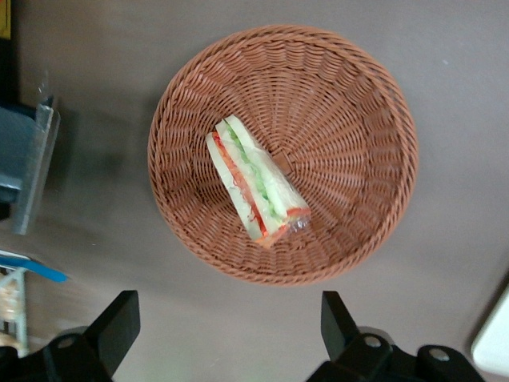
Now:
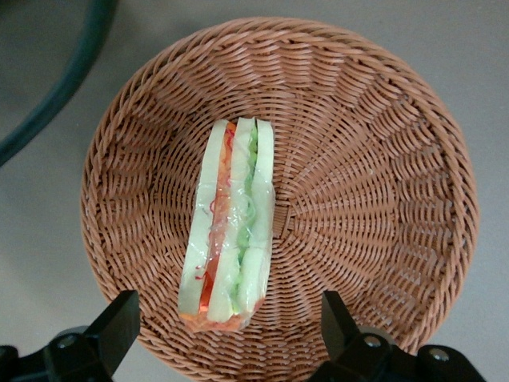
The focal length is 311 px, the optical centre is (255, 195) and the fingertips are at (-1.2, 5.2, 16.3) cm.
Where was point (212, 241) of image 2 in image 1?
[246, 199]
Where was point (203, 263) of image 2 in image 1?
[249, 211]
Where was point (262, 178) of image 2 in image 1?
[249, 148]
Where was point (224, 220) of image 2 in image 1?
[245, 185]
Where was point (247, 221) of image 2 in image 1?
[256, 176]
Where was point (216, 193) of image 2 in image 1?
[232, 175]
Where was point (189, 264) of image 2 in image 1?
[242, 217]
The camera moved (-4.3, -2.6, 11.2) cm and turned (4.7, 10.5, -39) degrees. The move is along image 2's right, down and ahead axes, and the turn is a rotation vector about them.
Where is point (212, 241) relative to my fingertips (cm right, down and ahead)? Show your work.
Same point in image 1: (246, 199)
Lens distortion: small
Without the rotation = (246, 199) rotated by (-4.7, -10.5, 39) degrees = (183, 197)
Shift in y = 197 − 241 = -44 px
Pixels from centre = 197 − 195 = 2 px
Depth = (focal length × move down − pixels from centre × move ahead) / shift = (311 × (-2.6) − 2 × 11.2) / (-44) = (-808.6 − 22.4) / (-44) = -831 / (-44) = 18.9 cm
Right of the camera = (x − centre x) × depth / focal length = (212 − 255) × 18.9 / 311 = -2.6 cm
Down from the camera = (y − centre y) × depth / focal length = (241 − 195) × 18.9 / 311 = 2.8 cm
From the fingertips = (right, down, depth) − fingertips = (-2.6, 2.8, 18.9) − (-1.2, 5.2, 16.3) = (-1.4, -2.4, 2.6) cm
Is that point where the fingertips would close? no
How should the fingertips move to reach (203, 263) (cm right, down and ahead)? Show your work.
Same point in image 1: (249, 211)
Lens distortion: small
Without the rotation = (249, 211) rotated by (-4.7, -10.5, 39) degrees = (178, 209)
Shift in y = 209 − 263 = -54 px
Pixels from centre = 209 − 195 = 14 px
Depth = (focal length × move down − pixels from centre × move ahead) / shift = (311 × (-2.6) − 14 × 11.2) / (-54) = (-808.6 − 156.8) / (-54) = -965.4 / (-54) = 17.9 cm
Right of the camera = (x − centre x) × depth / focal length = (203 − 255) × 17.9 / 311 = -3.0 cm
Down from the camera = (y − centre y) × depth / focal length = (263 − 195) × 17.9 / 311 = 3.9 cm
From the fingertips = (right, down, depth) − fingertips = (-3.0, 3.9, 17.9) − (-1.2, 5.2, 16.3) = (-1.8, -1.3, 1.6) cm
Is that point where the fingertips would close? no
